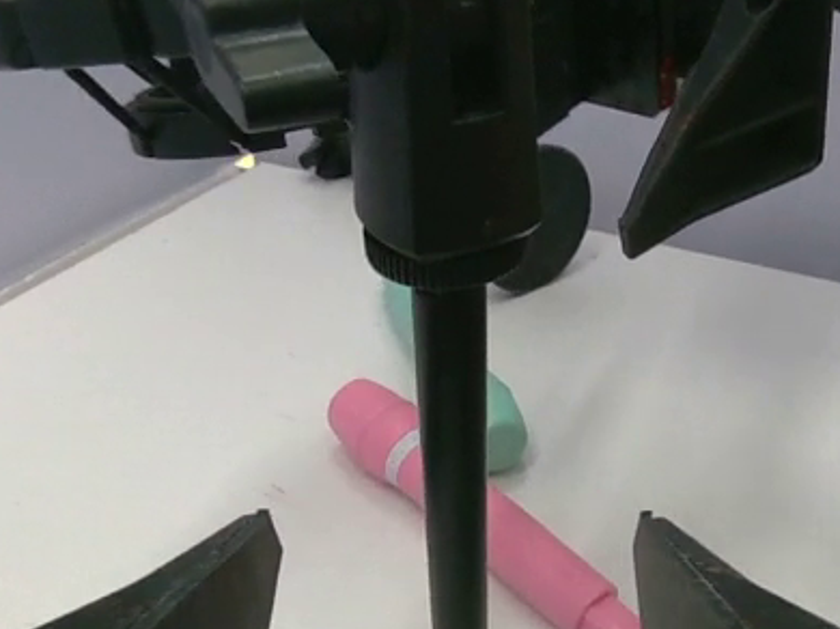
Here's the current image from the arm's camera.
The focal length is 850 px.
### Q: lateral offset of the pink microphone located at column 371, row 418 from the end effector's fingertips.
Left 6.0 centimeters

### By how much should the gripper move forward to bring its tips level with the teal microphone located at column 507, row 434?
21.9 centimeters

### How far away along the pointing direction is the pink microphone located at column 371, row 418 from the gripper fingertips?
22.8 centimeters

### In this wrist-cam shot, is the teal microphone located at column 507, row 434 on the left or the right side of the fingers?
Right

